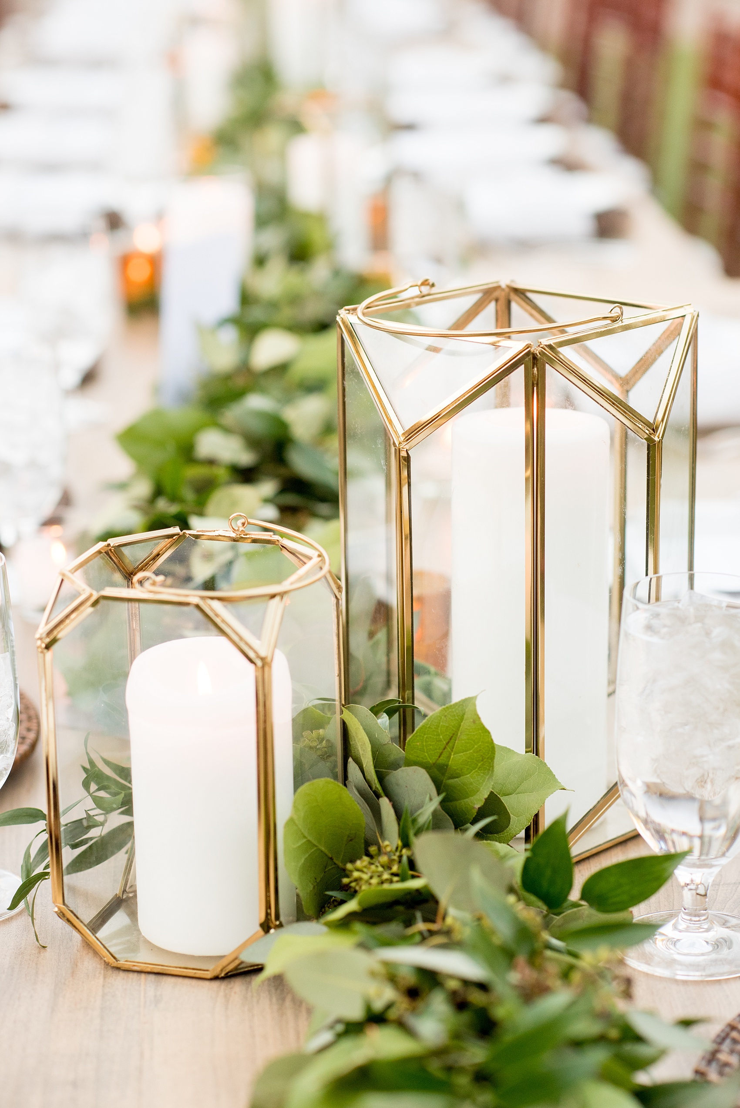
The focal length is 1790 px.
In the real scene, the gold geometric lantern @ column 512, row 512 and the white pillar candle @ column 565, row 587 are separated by 46 mm, point to point.
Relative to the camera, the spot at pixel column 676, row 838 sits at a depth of 752 mm.
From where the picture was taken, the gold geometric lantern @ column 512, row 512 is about 825 mm away.
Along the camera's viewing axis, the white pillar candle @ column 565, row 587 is 838 mm out.
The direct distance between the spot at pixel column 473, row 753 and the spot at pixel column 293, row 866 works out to 92 mm.
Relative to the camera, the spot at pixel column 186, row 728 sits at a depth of 755 mm.
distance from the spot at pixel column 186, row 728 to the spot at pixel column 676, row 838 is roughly 211 mm
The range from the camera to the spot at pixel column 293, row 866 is 754 mm.
